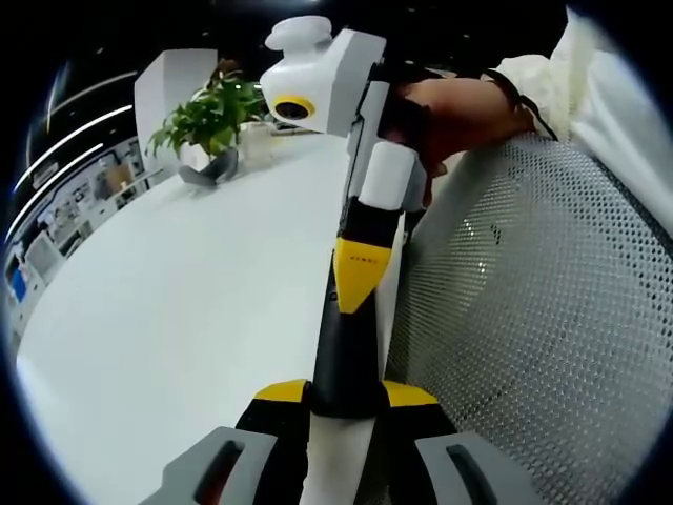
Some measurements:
What is the Euclidean distance between the long black remote control at (345, 352) and the potted plant at (210, 118)? 644 mm
Judging from the image, how far is the broad white table at (179, 316) from the spot at (228, 289)? Straight line: 60 mm.
Between the spot at (402, 130) and the spot at (162, 322), how far is it? The distance is about 249 mm.
The long black remote control at (345, 352) is how far from the camera? Approximately 121 mm.
Camera distance of the broad white table at (179, 316)? Maybe 166 mm.
